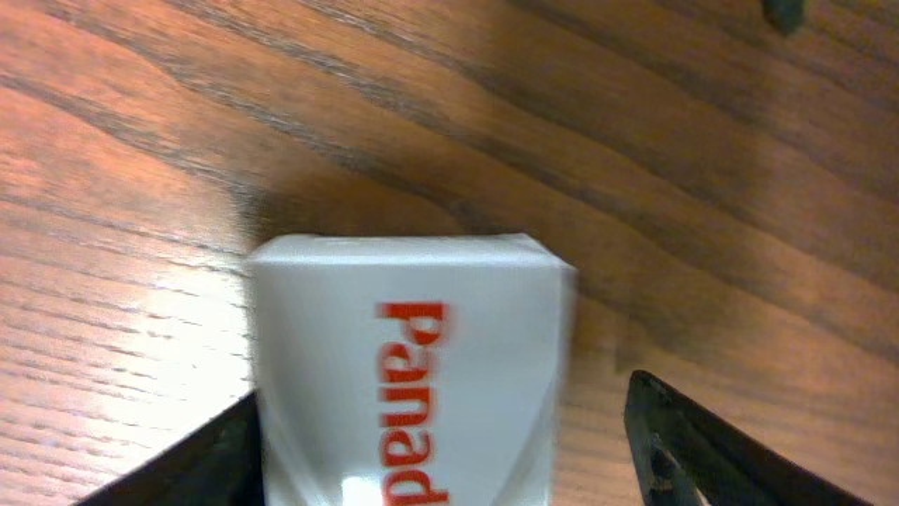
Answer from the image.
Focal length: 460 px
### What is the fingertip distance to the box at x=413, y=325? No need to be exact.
~0.03 metres

